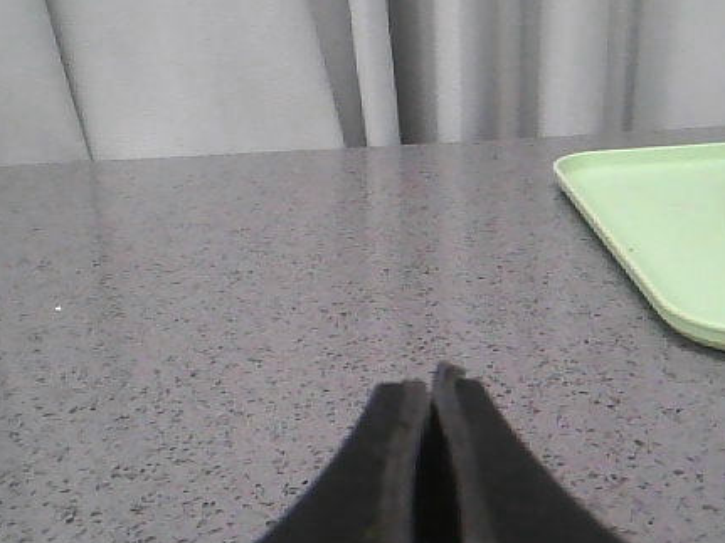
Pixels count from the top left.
Measured from the camera, the farther of pixel (108,64) and pixel (460,367) is pixel (108,64).
Along the camera's viewing axis, pixel (216,387) is 12.7 inches out.
Relative to the camera, pixel (84,89) sits at a depth of 25.0 inches.
From pixel (84,89) to pixel (460,367) it is 17.2 inches.
distance from pixel (303,449) to pixel (108,64) is roughly 17.3 inches
